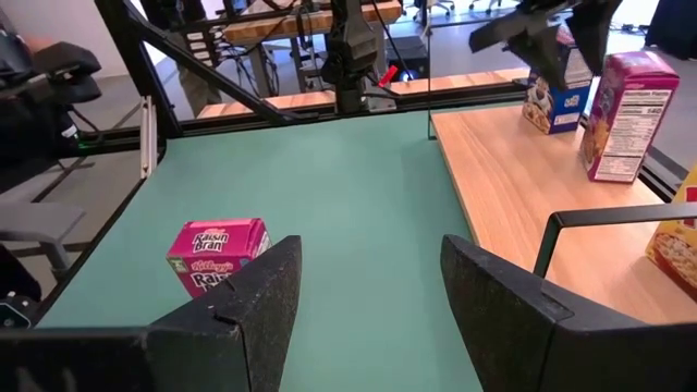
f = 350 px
Is the spot at (577, 304) more than 5 centimeters from where the picture was taken?
1) No
2) Yes
Answer: 2
From the camera, how far is the spot at (682, 107)?
1) 763.7 centimeters
2) 206.9 centimeters
3) 397.5 centimeters
Answer: 2
How far away does the spot at (204, 29) sit from the point where this was shot?
1) 913.9 centimeters
2) 163.2 centimeters
3) 289.8 centimeters
4) 514.6 centimeters
Answer: 2
the spot at (186, 184) further than 20 centimeters from cam
1) Yes
2) No
Answer: 1
